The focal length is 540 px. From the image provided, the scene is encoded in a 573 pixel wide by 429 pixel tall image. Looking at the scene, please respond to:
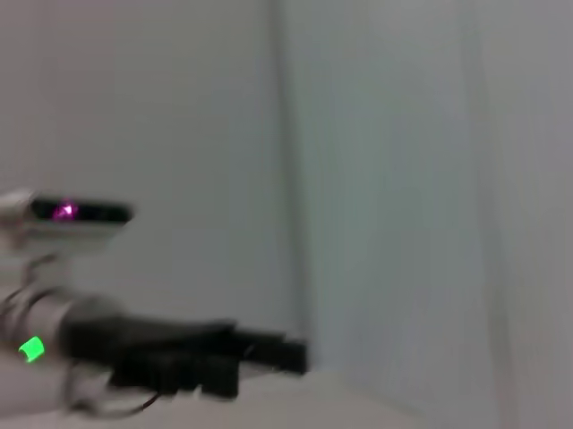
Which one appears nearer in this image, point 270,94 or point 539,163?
point 539,163

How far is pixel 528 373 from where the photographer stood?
64.4 cm

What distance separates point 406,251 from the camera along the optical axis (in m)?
0.793

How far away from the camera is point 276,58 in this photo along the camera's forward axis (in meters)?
1.024

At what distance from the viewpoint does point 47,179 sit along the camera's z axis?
81.2 centimetres

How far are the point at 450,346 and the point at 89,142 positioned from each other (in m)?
0.613

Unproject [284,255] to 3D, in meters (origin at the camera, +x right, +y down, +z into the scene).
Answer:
(-0.015, 0.073, 1.006)

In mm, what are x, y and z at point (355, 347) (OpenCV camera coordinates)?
(104, 216, 892)

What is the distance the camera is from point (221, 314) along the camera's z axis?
3.070 ft

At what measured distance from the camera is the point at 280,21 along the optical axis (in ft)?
3.356

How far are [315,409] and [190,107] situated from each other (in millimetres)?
535

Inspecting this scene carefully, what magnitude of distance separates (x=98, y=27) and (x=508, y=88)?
620 mm

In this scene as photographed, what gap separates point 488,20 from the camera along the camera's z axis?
67.4cm

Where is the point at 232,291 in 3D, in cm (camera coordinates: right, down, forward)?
(-10.5, 13.3, 94.8)

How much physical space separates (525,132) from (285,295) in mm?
523

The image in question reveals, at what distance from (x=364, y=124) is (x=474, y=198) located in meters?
0.233

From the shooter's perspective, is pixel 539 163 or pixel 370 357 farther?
pixel 370 357

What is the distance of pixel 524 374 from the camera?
0.648 metres

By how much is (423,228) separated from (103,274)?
0.489 meters

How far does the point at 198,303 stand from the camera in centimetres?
91.7

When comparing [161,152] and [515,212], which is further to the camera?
[161,152]
